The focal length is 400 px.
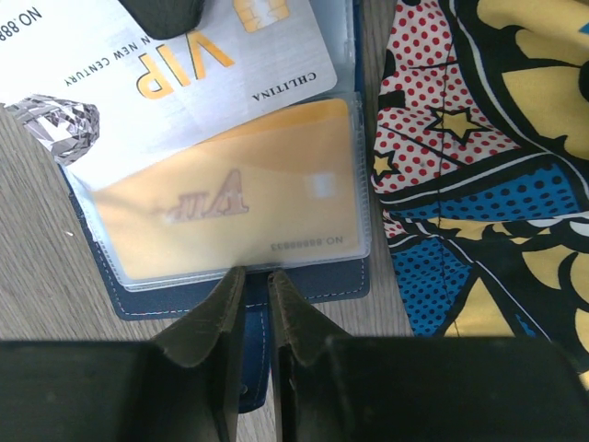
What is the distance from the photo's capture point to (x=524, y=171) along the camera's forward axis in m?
0.106

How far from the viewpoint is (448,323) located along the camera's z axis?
6.47 inches

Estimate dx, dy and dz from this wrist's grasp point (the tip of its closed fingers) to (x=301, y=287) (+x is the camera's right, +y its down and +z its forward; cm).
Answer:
(1.8, 0.5, 0.4)

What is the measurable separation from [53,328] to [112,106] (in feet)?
0.368

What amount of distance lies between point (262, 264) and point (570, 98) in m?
0.104

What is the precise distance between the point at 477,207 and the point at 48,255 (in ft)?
0.504

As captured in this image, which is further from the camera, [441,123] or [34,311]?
[34,311]

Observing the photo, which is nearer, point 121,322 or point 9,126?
point 9,126

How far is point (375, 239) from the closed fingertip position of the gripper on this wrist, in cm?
4.7

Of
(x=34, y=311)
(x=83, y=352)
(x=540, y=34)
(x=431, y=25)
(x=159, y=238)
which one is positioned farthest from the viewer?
(x=34, y=311)

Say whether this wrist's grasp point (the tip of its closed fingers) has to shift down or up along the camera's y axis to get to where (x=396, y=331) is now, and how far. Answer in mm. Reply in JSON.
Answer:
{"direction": "down", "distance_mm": 27}

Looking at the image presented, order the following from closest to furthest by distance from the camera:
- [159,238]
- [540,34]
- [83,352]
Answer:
[83,352]
[540,34]
[159,238]

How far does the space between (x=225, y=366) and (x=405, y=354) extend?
0.179 feet

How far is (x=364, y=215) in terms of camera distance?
13.6 cm

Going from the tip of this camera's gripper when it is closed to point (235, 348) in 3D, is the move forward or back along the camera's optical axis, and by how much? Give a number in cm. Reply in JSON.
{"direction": "back", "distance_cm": 4.3}

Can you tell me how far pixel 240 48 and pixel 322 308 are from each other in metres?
0.103

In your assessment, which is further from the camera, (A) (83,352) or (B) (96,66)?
(B) (96,66)

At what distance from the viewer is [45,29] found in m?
0.096

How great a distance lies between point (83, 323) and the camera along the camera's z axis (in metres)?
0.166

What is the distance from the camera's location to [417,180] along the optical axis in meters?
0.113

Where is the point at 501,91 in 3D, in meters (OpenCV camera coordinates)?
(0.057, -0.036, 0.115)

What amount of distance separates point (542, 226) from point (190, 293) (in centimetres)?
12.6

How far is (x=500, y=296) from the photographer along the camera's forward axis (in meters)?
0.157

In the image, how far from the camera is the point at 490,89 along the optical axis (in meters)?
0.116

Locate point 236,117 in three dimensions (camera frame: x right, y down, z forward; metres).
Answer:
(-0.017, -0.030, 0.117)

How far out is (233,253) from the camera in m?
0.142

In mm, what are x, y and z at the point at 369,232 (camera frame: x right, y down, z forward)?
(25, 4, 140)
